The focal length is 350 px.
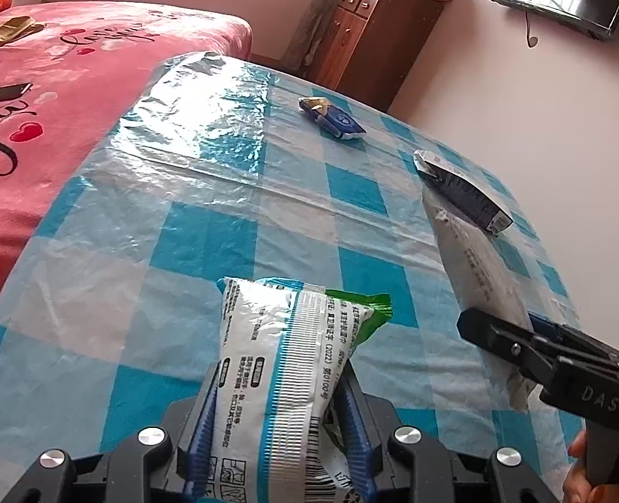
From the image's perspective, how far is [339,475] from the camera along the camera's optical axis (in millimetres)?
84

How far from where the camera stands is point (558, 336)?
186 mm

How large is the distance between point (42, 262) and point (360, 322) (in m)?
0.154

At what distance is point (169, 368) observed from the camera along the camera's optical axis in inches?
5.24

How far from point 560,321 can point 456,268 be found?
291 mm

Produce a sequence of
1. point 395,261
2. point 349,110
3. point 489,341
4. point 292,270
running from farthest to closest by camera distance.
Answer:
point 349,110, point 395,261, point 292,270, point 489,341

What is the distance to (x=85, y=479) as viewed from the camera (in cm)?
5.6

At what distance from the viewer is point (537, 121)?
783 mm

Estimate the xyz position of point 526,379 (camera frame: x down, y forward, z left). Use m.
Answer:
(0.063, 0.144, -0.115)

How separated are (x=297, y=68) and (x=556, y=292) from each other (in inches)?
100.96

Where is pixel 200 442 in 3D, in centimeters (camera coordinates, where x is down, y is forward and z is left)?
(4.8, 7.4, 2.7)

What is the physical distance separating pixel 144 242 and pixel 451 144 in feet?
4.103

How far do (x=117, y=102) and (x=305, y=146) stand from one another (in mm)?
356

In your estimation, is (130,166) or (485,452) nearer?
(485,452)

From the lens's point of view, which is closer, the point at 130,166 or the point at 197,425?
the point at 197,425

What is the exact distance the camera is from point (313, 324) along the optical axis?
115 millimetres

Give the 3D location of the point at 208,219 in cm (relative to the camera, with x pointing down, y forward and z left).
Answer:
(-2.0, 20.4, 6.2)

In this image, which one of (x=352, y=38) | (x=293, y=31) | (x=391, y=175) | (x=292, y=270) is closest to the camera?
(x=292, y=270)

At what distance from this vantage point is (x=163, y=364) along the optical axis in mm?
133

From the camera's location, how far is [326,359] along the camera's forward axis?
10.6 centimetres

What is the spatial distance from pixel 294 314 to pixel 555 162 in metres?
0.929

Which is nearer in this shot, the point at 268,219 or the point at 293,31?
the point at 268,219

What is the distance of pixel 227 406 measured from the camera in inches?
3.59
